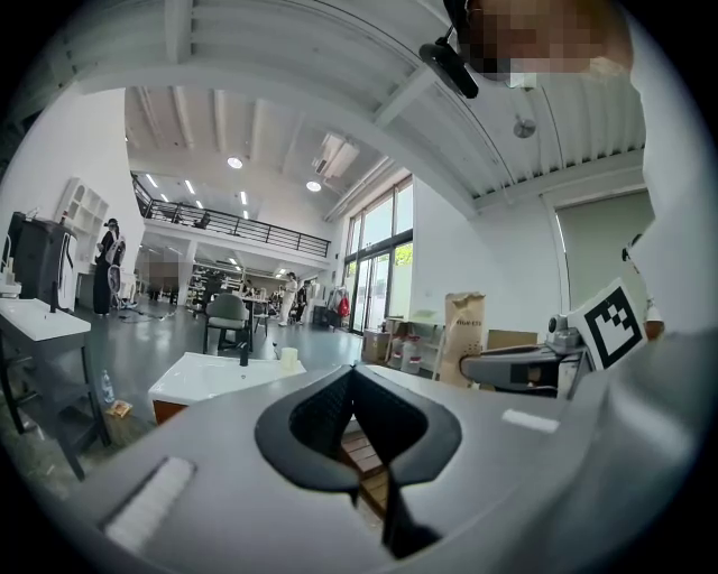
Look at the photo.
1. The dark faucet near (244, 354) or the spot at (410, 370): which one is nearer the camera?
The dark faucet near (244, 354)
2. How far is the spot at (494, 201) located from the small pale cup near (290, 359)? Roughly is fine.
3.1 m
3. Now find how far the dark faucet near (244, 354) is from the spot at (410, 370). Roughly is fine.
2.2 m
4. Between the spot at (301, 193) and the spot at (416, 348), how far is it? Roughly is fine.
7.5 m
